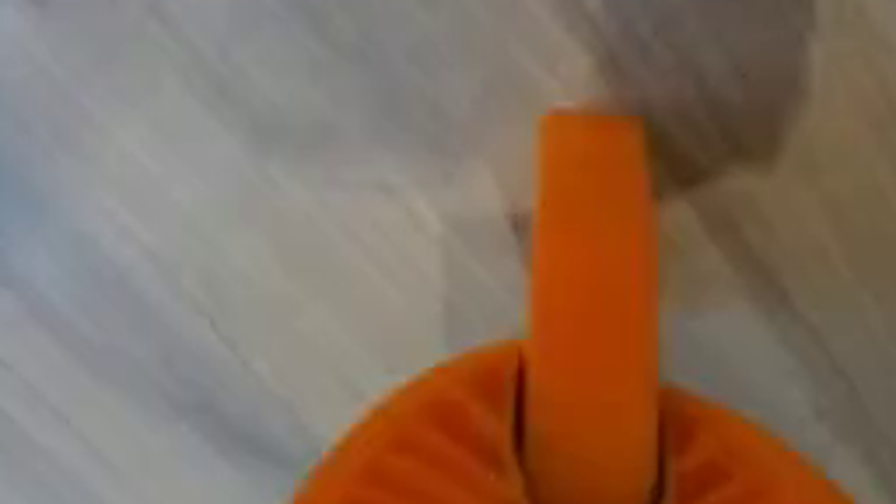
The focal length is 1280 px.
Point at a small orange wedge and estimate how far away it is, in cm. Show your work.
Position in the image: (589, 383)
Opposite edges: (523, 358), (659, 358)
Apparent size = 659 - 523 = 136 px
True size ≈ 2.0 cm
Depth = focal length * true size / apparent size = 1280 * 2.0 / 136 = 18.8 cm
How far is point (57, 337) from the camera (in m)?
0.26
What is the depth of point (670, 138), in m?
0.23
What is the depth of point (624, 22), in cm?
22.5
